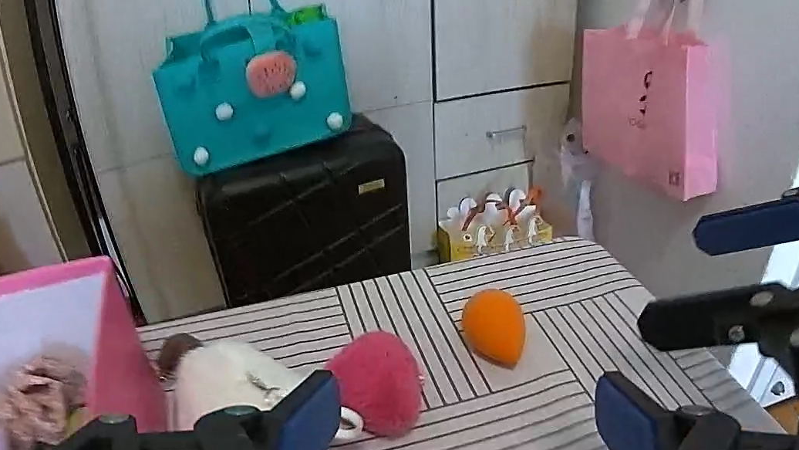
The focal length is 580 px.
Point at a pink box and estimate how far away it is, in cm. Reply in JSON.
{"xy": [58, 309], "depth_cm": 25.5}
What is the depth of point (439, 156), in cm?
119.6
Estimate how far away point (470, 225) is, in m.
1.258
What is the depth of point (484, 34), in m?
1.088
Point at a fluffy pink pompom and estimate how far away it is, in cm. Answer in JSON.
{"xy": [375, 372], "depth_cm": 30.1}
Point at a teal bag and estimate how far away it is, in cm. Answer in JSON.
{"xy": [255, 86], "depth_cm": 76.6}
